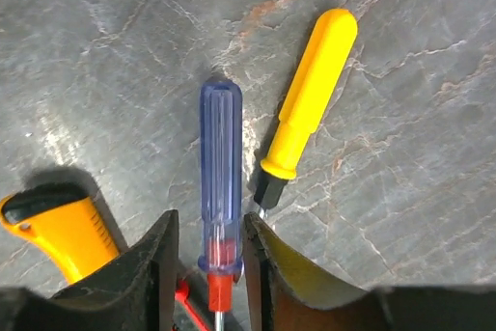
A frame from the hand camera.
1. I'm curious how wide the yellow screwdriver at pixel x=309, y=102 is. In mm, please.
20 mm.
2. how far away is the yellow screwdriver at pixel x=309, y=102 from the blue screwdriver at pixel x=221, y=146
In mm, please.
46 mm.
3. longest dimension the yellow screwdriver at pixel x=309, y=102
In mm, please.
102 mm.
